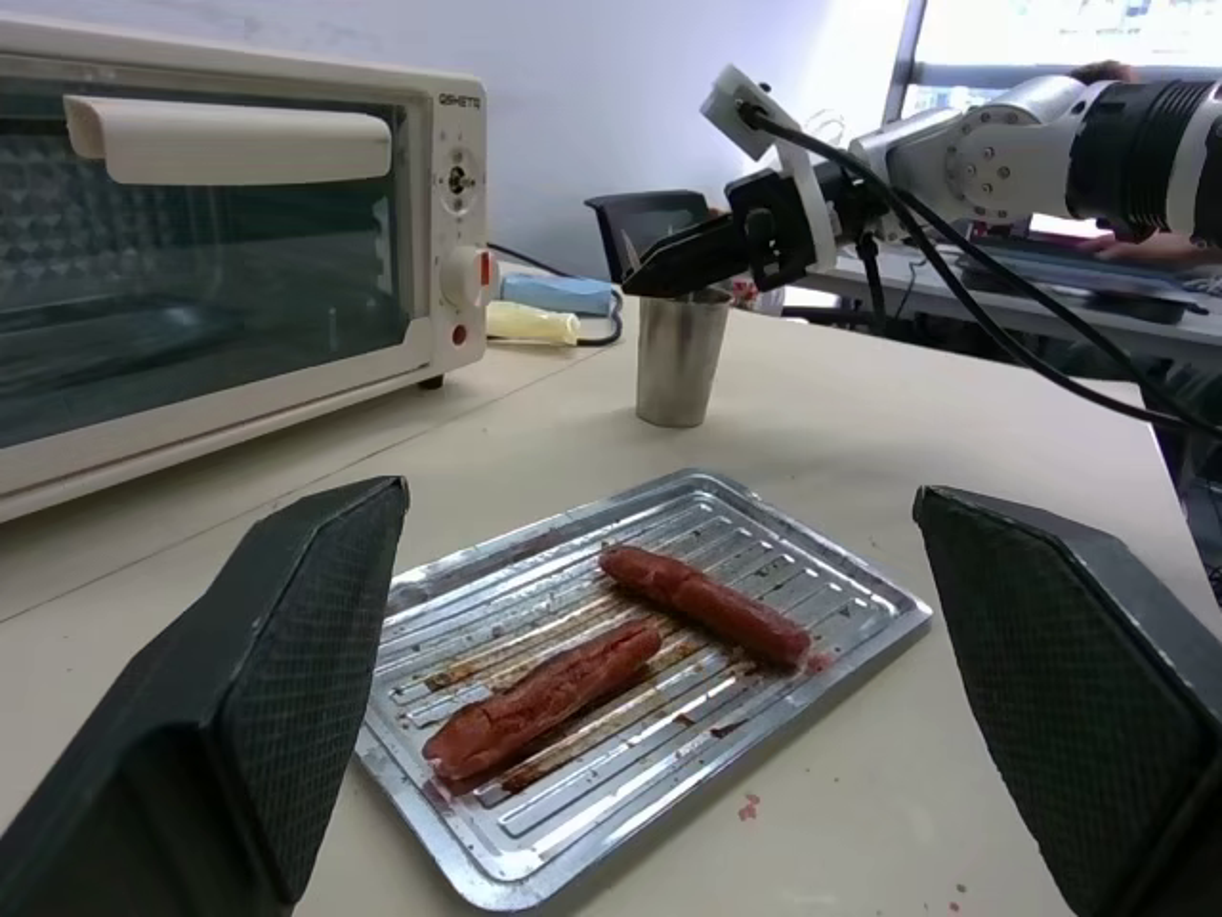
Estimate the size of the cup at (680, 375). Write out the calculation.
Actual span ~ 8.6 cm
Endpoints: (678, 427), (685, 297)
Span in pixels = sqrt((685 - 678)**2 + (427 - 297)**2) = 130 px
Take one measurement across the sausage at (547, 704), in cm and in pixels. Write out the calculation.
Actual span ~ 1.8 cm
Endpoints: (530, 674), (558, 723)
Span in pixels = sqrt((558 - 530)**2 + (723 - 674)**2) = 56 px
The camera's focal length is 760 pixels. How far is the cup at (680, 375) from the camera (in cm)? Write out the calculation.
Depth = focal length * actual span / span in pixels = 760 * 8.6 / 130 = 50.3 cm
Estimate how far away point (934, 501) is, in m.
0.100
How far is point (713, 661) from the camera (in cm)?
27.8
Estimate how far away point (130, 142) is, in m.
0.259
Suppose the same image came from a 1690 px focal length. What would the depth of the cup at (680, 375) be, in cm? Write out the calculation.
Depth = focal length * actual span / span in pixels = 1690 * 8.6 / 130 = 111.8 cm
